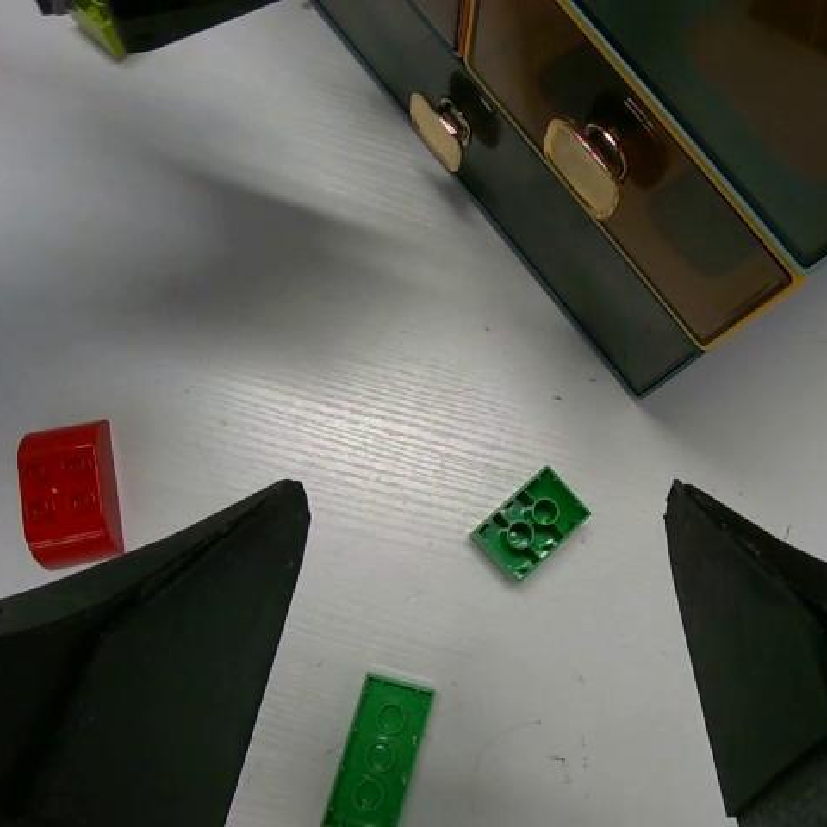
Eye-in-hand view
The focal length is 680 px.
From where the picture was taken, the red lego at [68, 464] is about 291 mm away.
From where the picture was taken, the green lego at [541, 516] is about 325 mm away.
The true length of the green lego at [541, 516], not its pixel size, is 49 mm.
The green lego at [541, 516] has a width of 32 mm.
